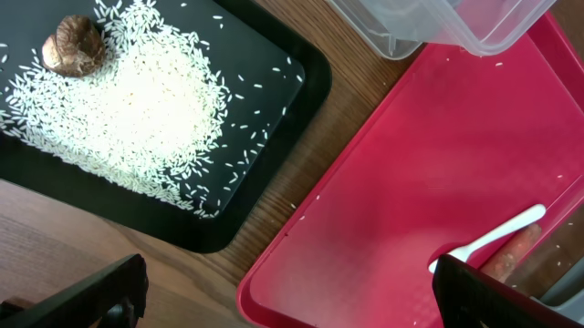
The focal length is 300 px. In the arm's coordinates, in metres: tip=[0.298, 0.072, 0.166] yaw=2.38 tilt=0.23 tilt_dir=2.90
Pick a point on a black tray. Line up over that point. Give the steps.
Black tray: at (31, 169)
Going straight down, the gripper lands at: (252, 136)
Offset right in the image ≈ -0.165 m
Offset up in the image ≈ -0.015 m
Image right, in the arm's axes = (cos(yaw), sin(yaw)) = (cos(2.38), sin(2.38)) = (-0.724, 0.690)
Image up, in the arm's axes = (-sin(yaw), cos(yaw)) = (-0.690, -0.724)
Move = offset right × image right + offset up × image up = -0.165 × (-0.724, 0.690) + (-0.015) × (-0.690, -0.724) = (0.130, -0.103) m
New position = tip + move = (0.298, 0.072) + (0.130, -0.103) = (0.428, -0.031) m
Length of the move = √(0.130² + (-0.103)²) = 0.166 m
Lined up before moving (within 0.02 m)? 0.166 ≥ 0.02, so no
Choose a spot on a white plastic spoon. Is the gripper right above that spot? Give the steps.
White plastic spoon: at (532, 214)
Going straight down, the gripper lands at: (252, 136)
Offset right in the image ≈ 0.335 m
Offset up in the image ≈ -0.109 m
Image right, in the arm's axes = (cos(yaw), sin(yaw)) = (cos(2.38), sin(2.38)) = (-0.724, 0.690)
Image up, in the arm's axes = (-sin(yaw), cos(yaw)) = (-0.690, -0.724)
Move = offset right × image right + offset up × image up = 0.335 × (-0.724, 0.690) + (-0.109) × (-0.690, -0.724) = (-0.167, 0.310) m
New position = tip + move = (0.298, 0.072) + (-0.167, 0.310) = (0.131, 0.382) m
Length of the move = √((-0.167)² + 0.310²) = 0.352 m
Lined up (within 0.02 m)? 0.352 ≥ 0.02, so no
